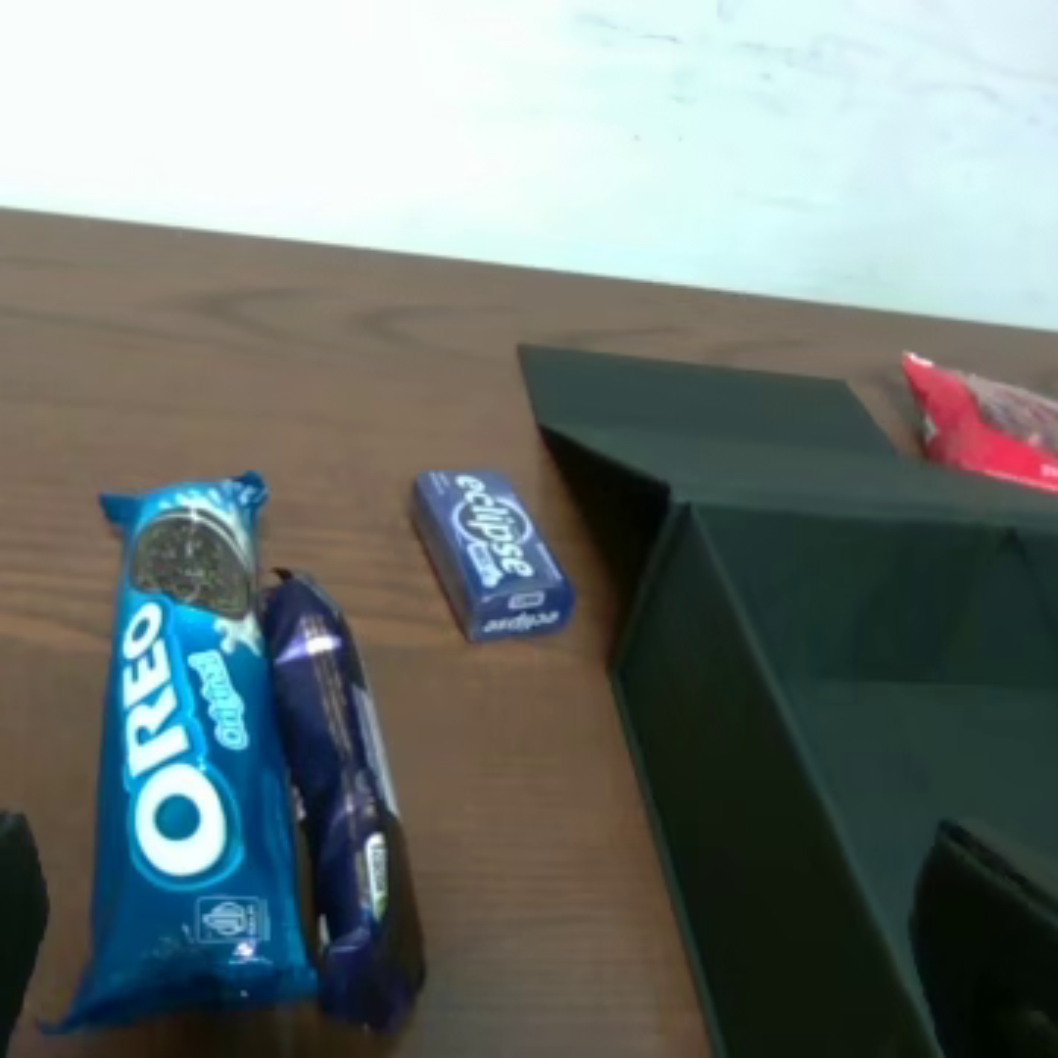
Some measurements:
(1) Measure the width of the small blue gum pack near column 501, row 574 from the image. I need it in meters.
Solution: about 0.040 meters
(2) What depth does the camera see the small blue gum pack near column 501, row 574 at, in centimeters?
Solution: about 34.0 centimeters
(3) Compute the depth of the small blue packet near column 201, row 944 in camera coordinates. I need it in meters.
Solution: about 0.210 meters
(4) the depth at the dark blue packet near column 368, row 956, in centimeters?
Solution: about 21.9 centimeters
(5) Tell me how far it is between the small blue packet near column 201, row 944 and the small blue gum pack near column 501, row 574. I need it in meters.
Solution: about 0.166 meters
